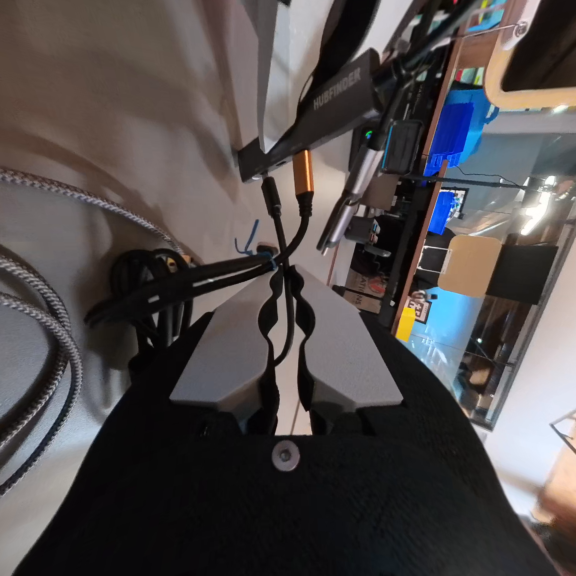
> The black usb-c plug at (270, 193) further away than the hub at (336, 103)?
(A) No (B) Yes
B
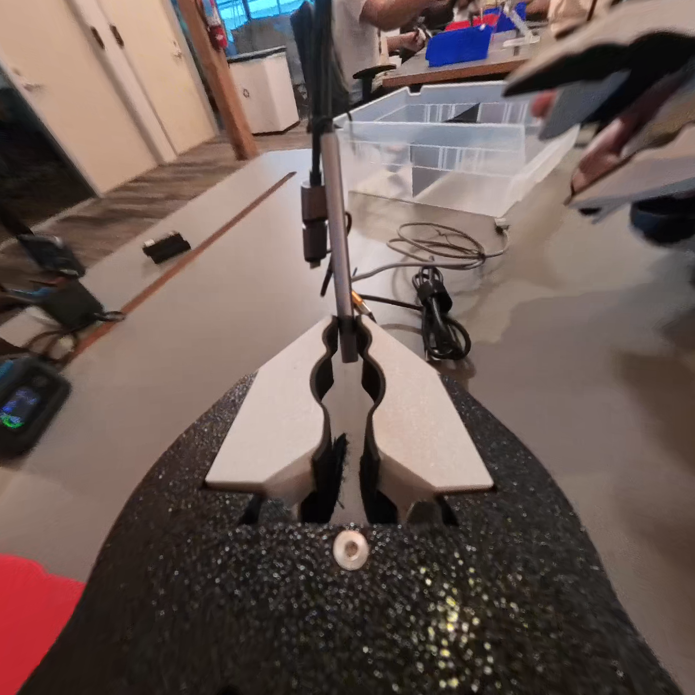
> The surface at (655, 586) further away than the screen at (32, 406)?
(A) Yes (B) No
B
